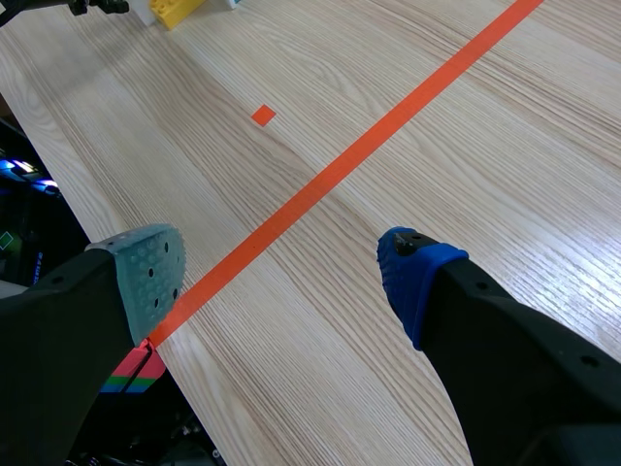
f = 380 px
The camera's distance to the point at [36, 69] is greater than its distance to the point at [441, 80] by 13.9 centimeters.
